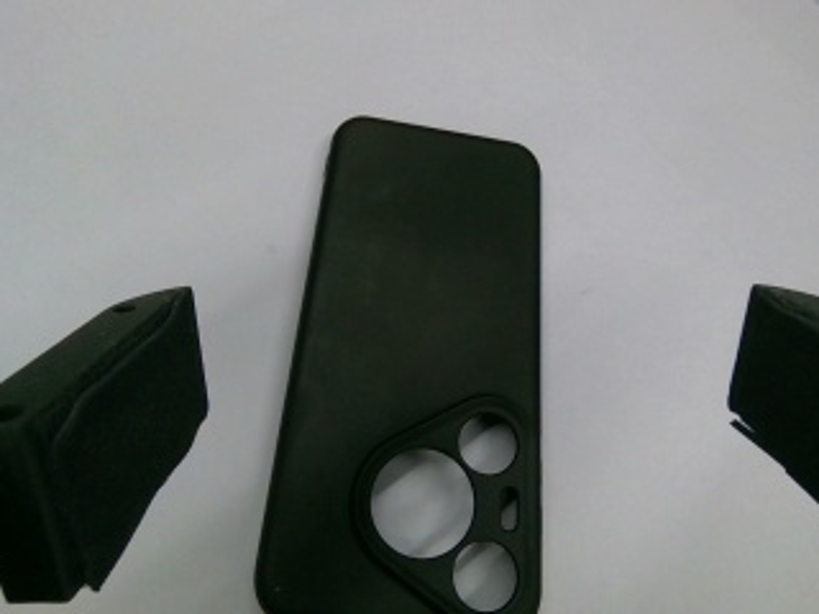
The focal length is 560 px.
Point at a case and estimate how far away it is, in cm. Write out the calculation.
Pixel: (421, 321)
Edge pixels: (293, 365), (538, 365)
Apparent span = 538 - 293 = 245 px
Actual span ~ 7.7 cm
Distance from the camera = focal length * actual span / apparent span = 560 * 7.7 / 245 = 17.6 cm
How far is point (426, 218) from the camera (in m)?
0.19
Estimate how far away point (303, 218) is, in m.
0.20
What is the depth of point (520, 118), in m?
0.23
